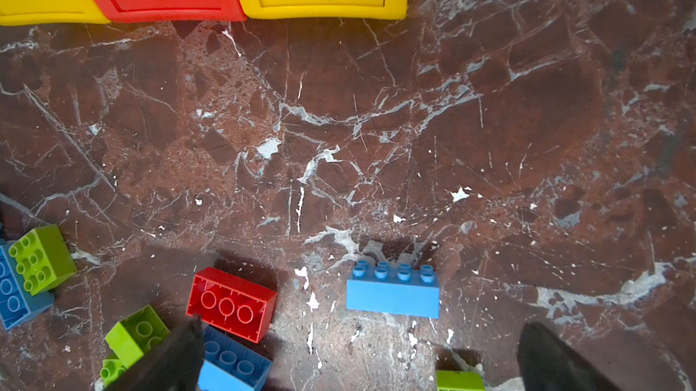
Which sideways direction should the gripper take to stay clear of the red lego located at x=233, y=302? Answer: right
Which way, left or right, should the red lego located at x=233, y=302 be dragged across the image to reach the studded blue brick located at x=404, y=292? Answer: right
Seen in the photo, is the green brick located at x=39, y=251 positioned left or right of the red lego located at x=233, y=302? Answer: left
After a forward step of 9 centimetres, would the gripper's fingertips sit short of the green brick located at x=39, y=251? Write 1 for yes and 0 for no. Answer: 1
